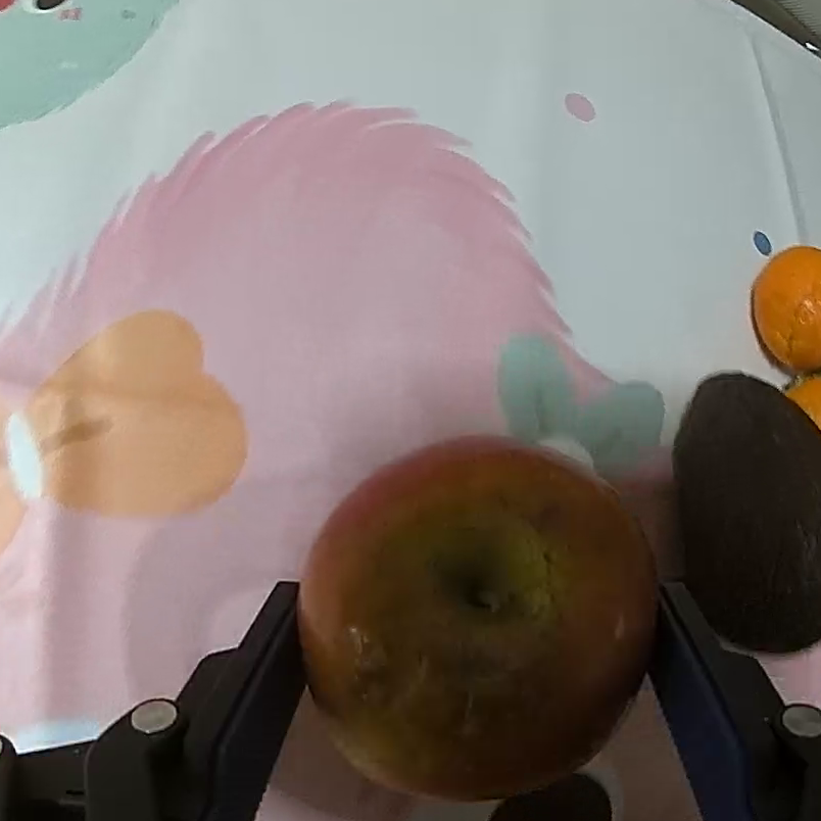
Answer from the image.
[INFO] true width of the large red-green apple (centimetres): 5.5
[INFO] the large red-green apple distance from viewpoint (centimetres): 8.8
